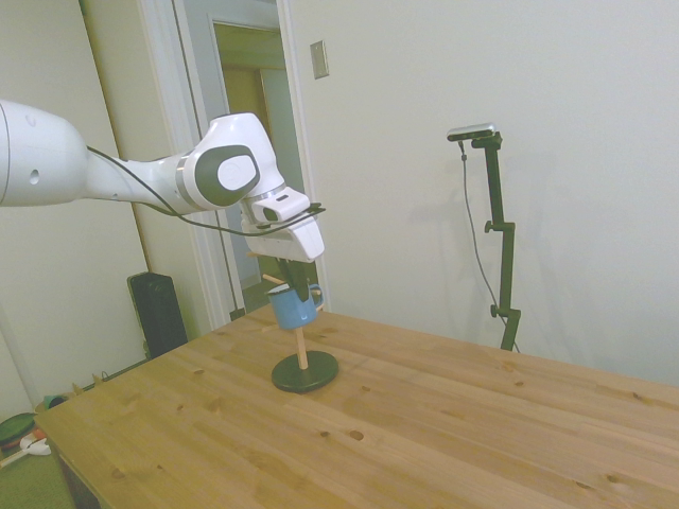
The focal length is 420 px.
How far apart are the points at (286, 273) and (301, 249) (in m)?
0.12
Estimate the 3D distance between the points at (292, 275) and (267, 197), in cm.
15.6
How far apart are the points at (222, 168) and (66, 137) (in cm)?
19.6
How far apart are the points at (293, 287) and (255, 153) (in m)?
0.26
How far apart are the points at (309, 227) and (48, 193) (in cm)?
35.0
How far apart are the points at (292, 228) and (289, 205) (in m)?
0.04
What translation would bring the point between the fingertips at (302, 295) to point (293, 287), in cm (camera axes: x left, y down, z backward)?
1.7, -1.5, 1.4
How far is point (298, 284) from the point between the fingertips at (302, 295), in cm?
3.4
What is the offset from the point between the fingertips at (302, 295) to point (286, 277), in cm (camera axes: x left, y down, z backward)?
2.8, -3.5, 1.6
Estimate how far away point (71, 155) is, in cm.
45.0
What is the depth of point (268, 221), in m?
0.69
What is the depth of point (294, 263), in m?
0.76
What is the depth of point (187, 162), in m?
0.60
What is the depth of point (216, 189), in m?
0.60
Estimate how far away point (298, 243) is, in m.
0.67
